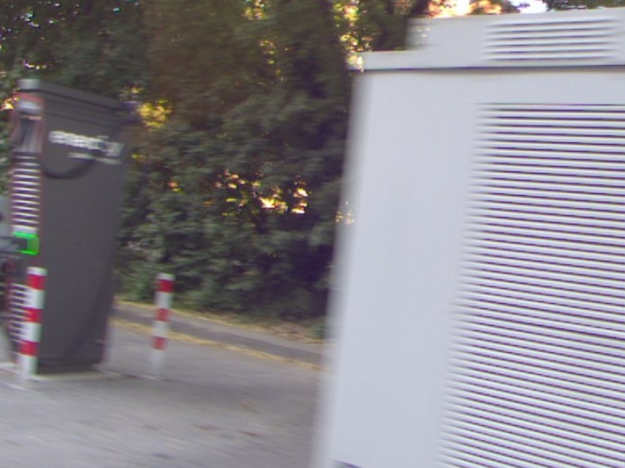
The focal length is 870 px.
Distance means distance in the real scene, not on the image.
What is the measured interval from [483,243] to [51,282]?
4.77 metres

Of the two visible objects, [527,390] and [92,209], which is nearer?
[527,390]

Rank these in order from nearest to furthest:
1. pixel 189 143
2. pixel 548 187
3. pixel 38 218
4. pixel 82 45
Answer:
pixel 548 187, pixel 38 218, pixel 189 143, pixel 82 45

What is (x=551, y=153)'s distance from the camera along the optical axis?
12.1 ft

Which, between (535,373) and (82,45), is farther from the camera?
(82,45)

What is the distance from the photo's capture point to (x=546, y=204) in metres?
3.71

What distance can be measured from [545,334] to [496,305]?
0.30m

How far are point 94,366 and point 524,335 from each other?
5.23 m

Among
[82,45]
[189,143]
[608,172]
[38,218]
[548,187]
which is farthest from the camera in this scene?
[82,45]

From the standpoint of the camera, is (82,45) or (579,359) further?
(82,45)

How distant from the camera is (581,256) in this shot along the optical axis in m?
3.60

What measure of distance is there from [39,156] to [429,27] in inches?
171

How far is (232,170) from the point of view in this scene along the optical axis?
40.3 feet

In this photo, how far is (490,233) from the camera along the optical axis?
3.91 m

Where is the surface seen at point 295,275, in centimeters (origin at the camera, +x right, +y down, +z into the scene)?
(-20, 60, 1325)

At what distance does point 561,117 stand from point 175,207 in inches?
393

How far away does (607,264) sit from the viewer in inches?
138

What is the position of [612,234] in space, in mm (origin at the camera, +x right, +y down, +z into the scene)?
(1255, -5, 3486)

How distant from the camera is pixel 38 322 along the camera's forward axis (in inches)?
284

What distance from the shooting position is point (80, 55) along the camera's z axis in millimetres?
13631

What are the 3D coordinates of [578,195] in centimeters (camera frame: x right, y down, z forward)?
(114, -16, 358)

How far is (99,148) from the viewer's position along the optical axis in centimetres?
795

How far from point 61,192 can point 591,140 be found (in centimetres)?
532
